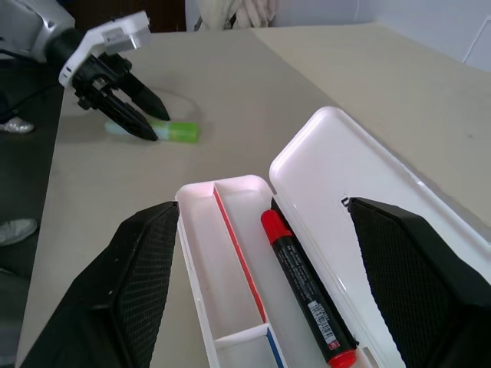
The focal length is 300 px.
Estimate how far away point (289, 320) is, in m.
0.213
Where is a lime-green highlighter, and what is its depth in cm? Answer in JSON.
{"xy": [167, 130], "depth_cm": 35.9}
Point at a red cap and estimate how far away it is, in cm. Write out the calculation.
Location: (275, 229)
Opposite edges: (265, 229), (282, 221)
Span in pixels = √((282 − 265)² + (229 − 221)²) = 19 px
Real span ≈ 1.6 cm
Distance from the camera = focal length × real span ÷ span in pixels = 300 × 1.6 ÷ 19 = 25.3 cm
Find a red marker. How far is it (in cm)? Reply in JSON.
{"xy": [338, 353], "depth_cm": 18.5}
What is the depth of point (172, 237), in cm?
9.8
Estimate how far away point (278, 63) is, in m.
0.555
